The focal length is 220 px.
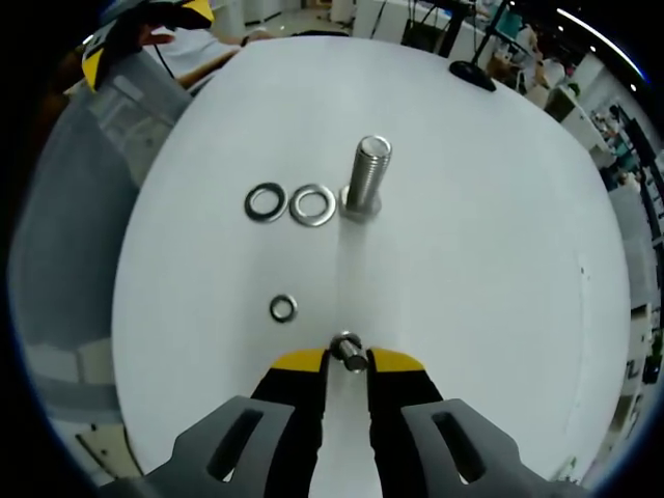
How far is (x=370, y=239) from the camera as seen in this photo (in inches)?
6.24

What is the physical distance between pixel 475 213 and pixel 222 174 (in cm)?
23.3

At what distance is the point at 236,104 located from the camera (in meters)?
0.201

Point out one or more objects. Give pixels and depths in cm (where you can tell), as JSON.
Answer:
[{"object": "small bolt", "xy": [349, 351]}, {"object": "large bolt", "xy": [364, 178], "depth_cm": 12.1}]

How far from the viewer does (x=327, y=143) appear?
183mm

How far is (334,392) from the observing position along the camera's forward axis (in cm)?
12.5

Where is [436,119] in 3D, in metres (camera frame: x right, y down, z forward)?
(0.115, -0.161, 0.210)

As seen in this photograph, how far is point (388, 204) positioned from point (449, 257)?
0.211ft

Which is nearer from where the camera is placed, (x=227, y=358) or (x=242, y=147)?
(x=227, y=358)

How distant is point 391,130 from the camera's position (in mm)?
195

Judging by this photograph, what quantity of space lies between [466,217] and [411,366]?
0.481 feet

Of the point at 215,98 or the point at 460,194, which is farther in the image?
the point at 215,98

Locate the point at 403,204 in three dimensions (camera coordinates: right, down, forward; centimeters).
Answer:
(5.1, -3.9, 16.9)

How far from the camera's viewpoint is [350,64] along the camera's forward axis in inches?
9.51

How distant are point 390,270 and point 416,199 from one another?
66 millimetres

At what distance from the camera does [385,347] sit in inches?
5.38

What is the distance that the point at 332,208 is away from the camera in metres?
0.163

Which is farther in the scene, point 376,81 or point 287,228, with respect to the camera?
point 376,81
